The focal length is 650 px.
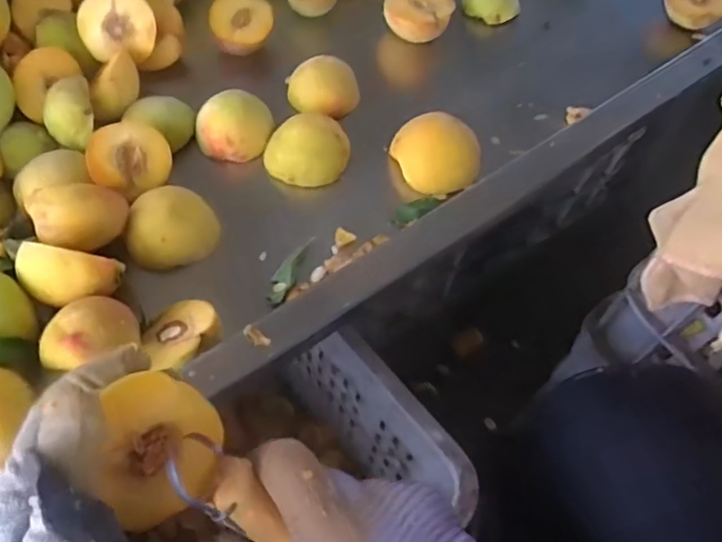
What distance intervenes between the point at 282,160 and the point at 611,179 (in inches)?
23.85

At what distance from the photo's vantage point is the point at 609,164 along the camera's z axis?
91.5cm

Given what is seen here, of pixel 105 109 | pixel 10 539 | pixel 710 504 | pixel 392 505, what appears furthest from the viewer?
pixel 105 109

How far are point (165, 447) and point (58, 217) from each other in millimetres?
206

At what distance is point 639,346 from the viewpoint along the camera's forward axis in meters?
0.538

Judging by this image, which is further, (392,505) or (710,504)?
(710,504)

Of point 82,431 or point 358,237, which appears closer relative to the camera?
point 82,431

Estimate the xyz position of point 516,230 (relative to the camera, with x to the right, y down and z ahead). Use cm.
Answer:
(21.7, -5.8, 93.3)

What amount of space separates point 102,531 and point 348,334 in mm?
342

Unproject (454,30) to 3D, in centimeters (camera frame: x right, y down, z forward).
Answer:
(8.9, -23.0, 62.4)

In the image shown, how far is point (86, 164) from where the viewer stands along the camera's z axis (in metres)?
0.456

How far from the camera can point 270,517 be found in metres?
0.269

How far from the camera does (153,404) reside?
0.279m

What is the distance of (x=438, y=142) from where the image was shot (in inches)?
20.13

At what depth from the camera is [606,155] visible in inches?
35.40

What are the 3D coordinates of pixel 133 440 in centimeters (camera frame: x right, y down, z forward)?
(-9.9, 7.4, 27.6)

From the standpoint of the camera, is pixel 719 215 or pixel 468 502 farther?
pixel 468 502

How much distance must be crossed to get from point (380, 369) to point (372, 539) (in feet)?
0.974

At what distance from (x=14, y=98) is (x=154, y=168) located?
0.129 metres

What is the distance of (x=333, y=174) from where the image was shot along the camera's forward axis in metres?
0.510

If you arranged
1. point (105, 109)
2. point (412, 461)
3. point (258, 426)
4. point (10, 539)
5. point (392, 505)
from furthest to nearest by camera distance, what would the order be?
point (258, 426), point (412, 461), point (105, 109), point (392, 505), point (10, 539)

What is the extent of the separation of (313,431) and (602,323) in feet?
1.176

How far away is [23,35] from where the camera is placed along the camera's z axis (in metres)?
0.521
